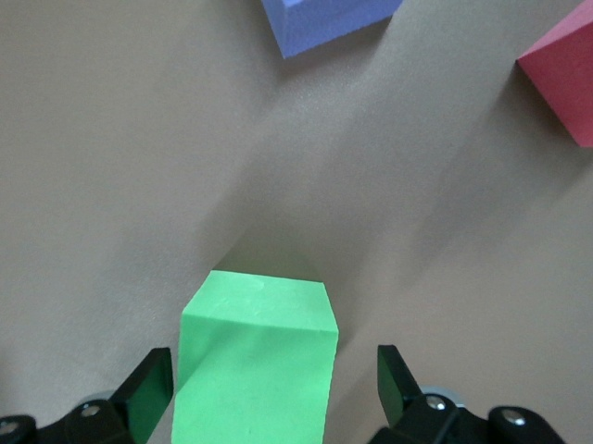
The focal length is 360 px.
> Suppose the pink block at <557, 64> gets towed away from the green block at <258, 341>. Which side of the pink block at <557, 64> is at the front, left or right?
Right.
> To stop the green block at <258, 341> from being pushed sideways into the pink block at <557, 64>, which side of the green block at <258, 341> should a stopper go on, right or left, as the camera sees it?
Right.
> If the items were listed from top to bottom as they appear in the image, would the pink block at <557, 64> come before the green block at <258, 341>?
Yes.
